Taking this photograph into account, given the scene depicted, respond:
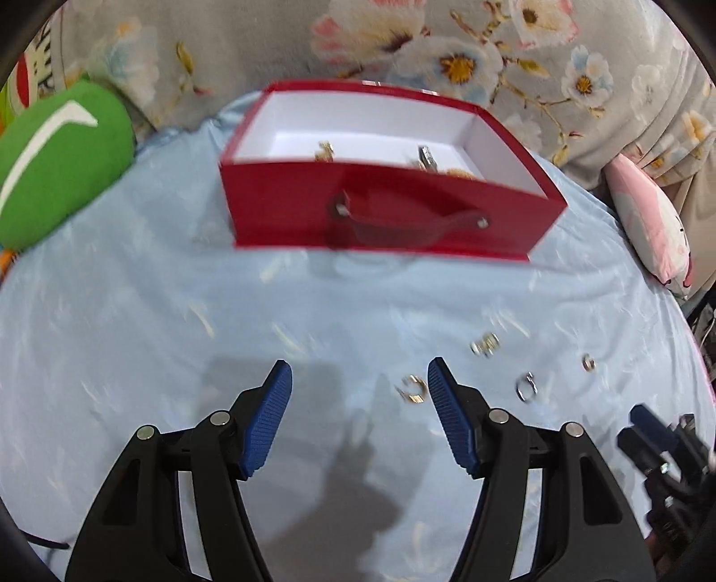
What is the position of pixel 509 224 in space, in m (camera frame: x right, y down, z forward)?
(0.149, -0.065, 0.238)

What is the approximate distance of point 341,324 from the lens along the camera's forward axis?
200 millimetres

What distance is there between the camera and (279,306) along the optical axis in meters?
0.20

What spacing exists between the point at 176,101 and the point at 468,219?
52.2 cm

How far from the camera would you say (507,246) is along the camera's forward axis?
26.7cm

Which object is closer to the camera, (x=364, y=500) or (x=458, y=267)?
(x=364, y=500)

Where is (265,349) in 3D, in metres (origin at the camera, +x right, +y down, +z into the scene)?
(-0.064, 0.041, 0.180)

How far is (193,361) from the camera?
164mm

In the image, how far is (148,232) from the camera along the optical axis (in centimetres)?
23.2

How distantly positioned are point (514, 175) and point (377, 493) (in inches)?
14.55

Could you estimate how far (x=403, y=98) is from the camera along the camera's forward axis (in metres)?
0.33

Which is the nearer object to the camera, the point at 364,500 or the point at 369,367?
the point at 364,500

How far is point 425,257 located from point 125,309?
0.922 ft

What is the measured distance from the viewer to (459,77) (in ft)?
1.20

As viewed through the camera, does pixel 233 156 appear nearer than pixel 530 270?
Yes

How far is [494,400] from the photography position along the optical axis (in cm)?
17.4

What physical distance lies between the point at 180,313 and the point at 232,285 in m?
0.05

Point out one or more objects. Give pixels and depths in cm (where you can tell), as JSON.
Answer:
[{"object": "light blue cloth", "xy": [179, 340], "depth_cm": 17.1}, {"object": "green cushion", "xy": [49, 156]}, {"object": "flowered grey blanket", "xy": [448, 53]}, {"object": "red box", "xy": [385, 210], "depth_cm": 21.7}]
